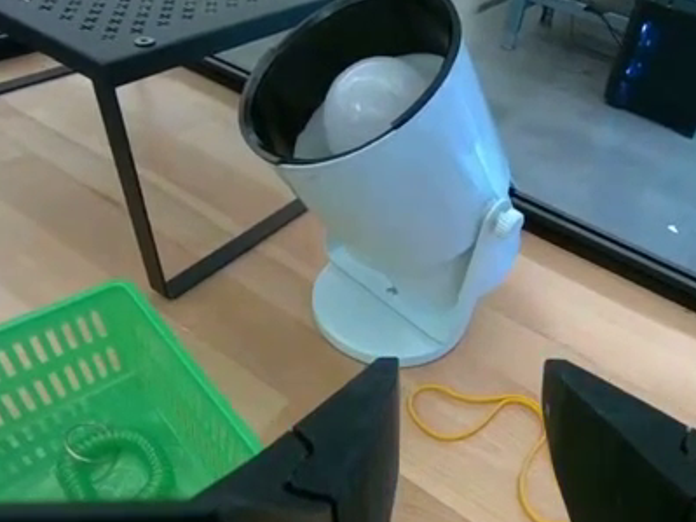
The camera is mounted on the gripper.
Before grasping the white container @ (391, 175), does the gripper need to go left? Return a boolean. true
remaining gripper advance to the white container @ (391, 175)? 14.2 cm
